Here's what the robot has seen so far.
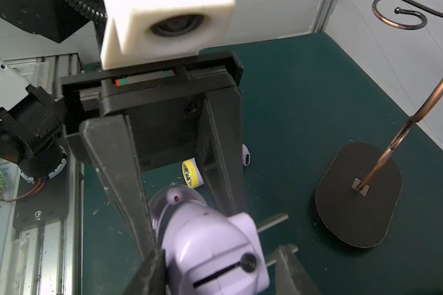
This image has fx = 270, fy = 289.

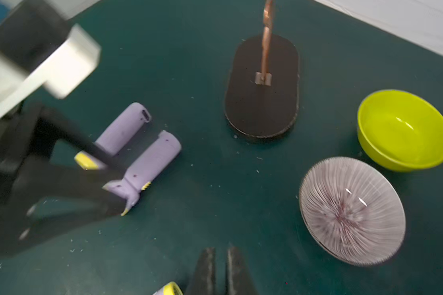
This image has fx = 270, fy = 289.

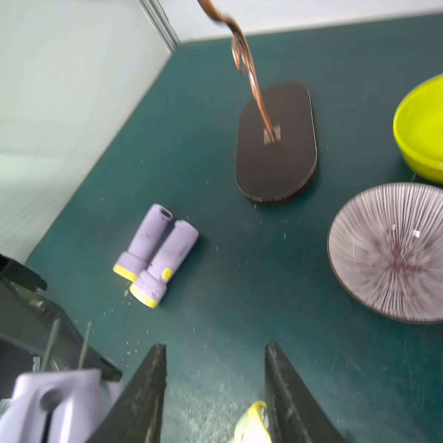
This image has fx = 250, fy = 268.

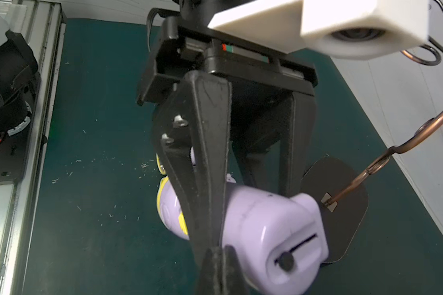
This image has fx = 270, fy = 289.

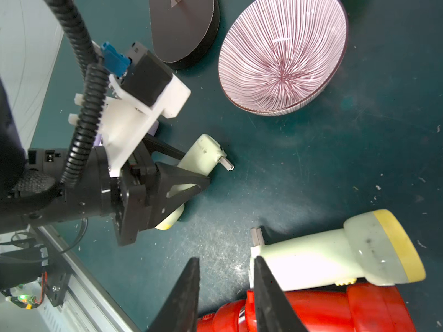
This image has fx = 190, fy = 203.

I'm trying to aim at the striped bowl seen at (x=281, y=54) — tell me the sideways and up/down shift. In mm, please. right: 64 mm; up: 95 mm
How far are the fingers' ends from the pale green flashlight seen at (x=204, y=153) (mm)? roughly 140 mm
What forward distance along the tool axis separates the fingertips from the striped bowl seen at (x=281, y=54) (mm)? roughly 177 mm
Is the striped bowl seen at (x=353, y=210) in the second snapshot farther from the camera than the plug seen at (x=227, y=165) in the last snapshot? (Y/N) Y
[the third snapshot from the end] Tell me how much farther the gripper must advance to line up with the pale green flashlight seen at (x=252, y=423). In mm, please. roughly 59 mm
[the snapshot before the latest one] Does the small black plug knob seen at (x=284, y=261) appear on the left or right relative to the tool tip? right
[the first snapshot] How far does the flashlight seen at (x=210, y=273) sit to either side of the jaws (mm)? left: 3 mm
